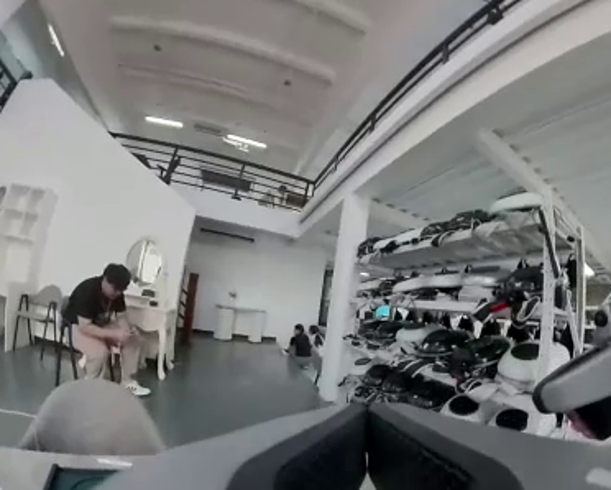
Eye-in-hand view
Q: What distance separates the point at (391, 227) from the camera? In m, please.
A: Roughly 4.011 meters
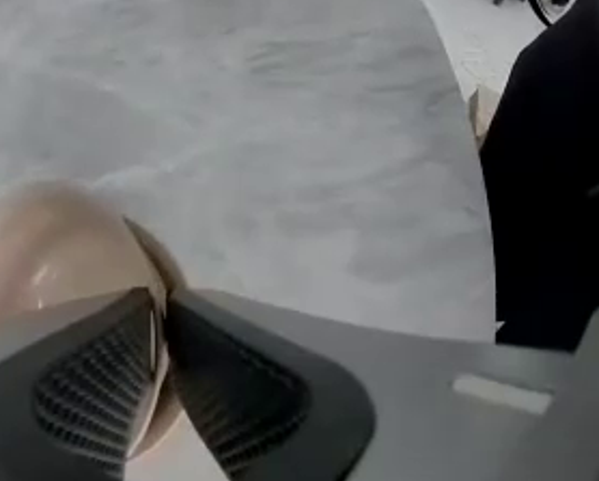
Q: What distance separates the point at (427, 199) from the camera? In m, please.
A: Roughly 0.243 meters
